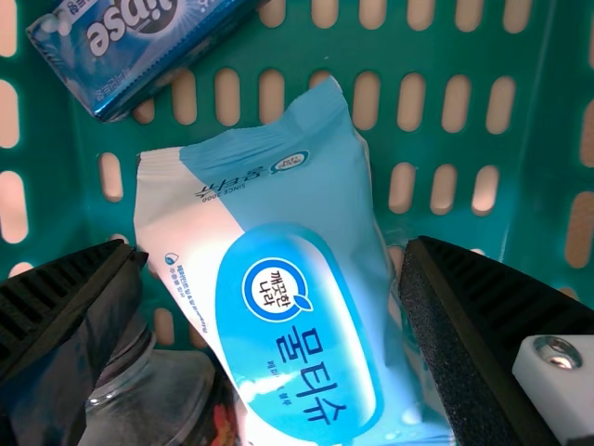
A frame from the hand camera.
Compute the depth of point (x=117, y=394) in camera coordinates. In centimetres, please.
13.3

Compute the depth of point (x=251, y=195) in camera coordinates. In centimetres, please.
10.5

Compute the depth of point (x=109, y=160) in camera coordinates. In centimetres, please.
15.7

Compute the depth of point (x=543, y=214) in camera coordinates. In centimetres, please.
13.9

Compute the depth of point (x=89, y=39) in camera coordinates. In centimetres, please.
12.3

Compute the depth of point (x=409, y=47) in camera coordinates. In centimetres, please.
13.9

